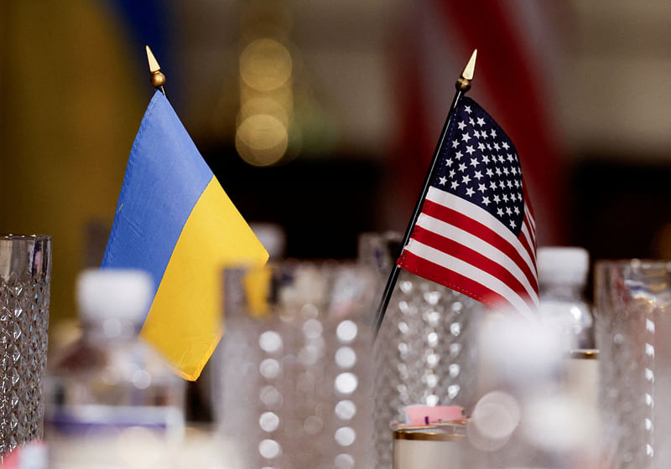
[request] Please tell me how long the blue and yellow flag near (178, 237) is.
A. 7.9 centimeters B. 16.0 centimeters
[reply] B
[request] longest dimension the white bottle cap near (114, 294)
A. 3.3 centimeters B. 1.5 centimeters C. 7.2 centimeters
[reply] A
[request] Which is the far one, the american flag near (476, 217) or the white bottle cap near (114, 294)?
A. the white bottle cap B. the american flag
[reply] B
